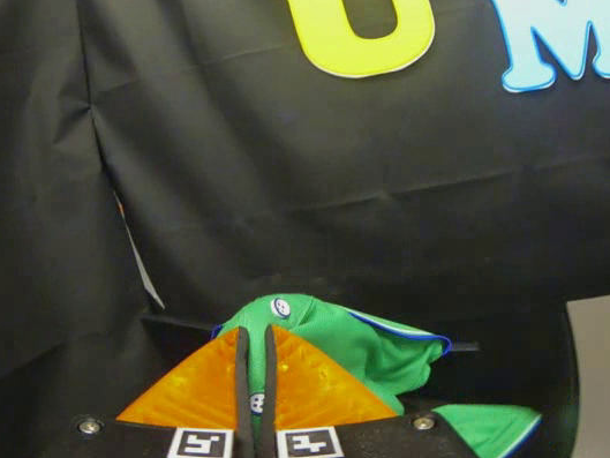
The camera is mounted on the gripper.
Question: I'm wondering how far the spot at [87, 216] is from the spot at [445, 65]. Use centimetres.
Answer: approx. 83.0 centimetres

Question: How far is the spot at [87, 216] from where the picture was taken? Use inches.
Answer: approx. 27.9 inches

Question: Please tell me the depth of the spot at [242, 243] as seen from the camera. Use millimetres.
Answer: approx. 842 millimetres

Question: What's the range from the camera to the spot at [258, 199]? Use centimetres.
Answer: approx. 81.0 centimetres

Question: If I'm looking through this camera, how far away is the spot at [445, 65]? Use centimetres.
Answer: approx. 65.4 centimetres

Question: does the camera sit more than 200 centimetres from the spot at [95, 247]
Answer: nope

